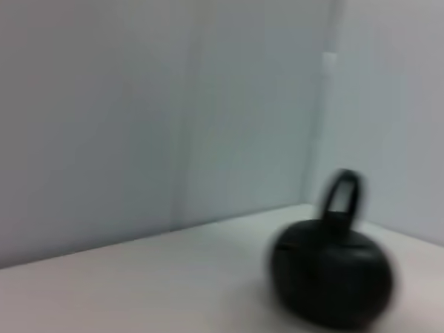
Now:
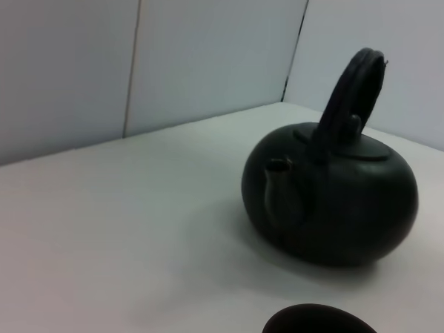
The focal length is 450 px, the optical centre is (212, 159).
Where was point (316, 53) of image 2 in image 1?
[329, 162]
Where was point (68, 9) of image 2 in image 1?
[143, 141]
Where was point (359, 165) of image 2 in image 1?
[348, 251]
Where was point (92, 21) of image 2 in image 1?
[157, 147]
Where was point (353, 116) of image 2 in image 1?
[341, 216]
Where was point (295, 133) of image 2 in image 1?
[304, 226]
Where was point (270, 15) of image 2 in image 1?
[288, 134]
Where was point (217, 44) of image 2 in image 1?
[246, 158]
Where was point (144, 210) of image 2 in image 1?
[193, 285]
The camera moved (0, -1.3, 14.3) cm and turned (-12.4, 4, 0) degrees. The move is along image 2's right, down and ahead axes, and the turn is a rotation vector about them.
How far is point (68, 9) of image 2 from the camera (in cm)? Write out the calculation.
Same point in image 1: (143, 141)
Lens distortion: small
Without the rotation = (143, 141) rotated by (12.4, -4, 0) degrees = (107, 40)
Shift in x = 107 − 68 = 39 px
Pixels from centre = 107 − 212 = -105 px
Depth = (focal length × move right − pixels from centre × move ahead) ÷ shift = (450 × 0 − (-105) × 14.3) ÷ 39 = (0 − (-1501.5)) ÷ 39 = 1501.5 ÷ 39 = 38.5 cm
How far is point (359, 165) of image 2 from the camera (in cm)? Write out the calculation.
Same point in image 1: (348, 251)
Lens distortion: small
Without the rotation = (348, 251) rotated by (12.4, -4, 0) degrees = (312, 152)
Shift in x = 312 − 359 = -47 px
Pixels from centre = 312 − 212 = 100 px
Depth = (focal length × move right − pixels from centre × move ahead) ÷ shift = (450 × 0 − 100 × 14.3) ÷ (-47) = (0 − 1430) ÷ (-47) = -1430 ÷ (-47) = 30.4 cm
